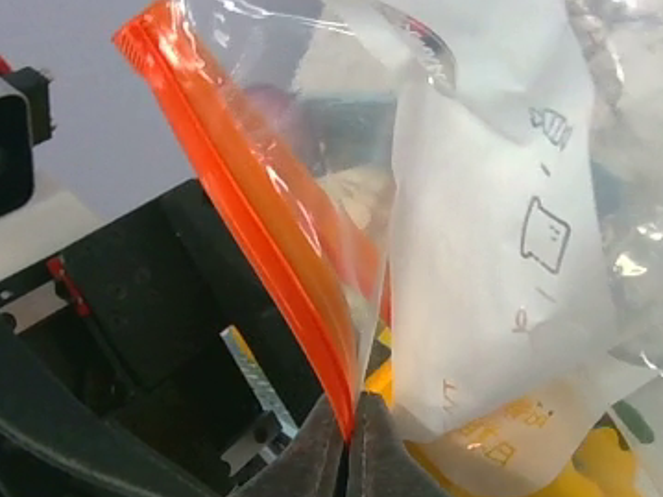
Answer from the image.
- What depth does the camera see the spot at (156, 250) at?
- 9.4 inches
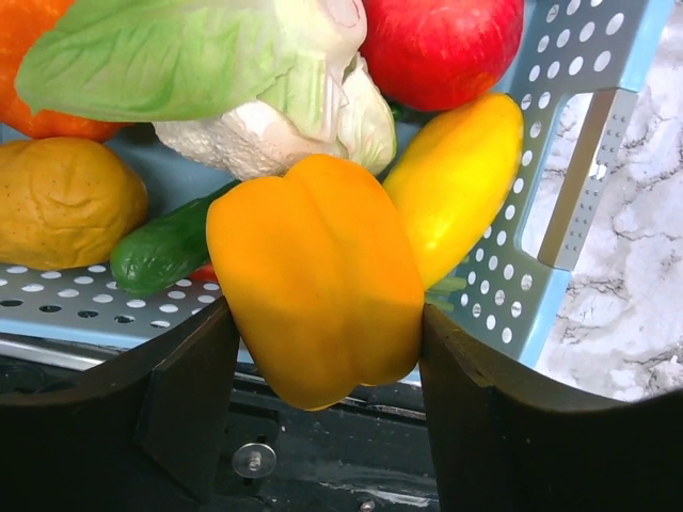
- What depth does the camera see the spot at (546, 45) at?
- 8.5 inches
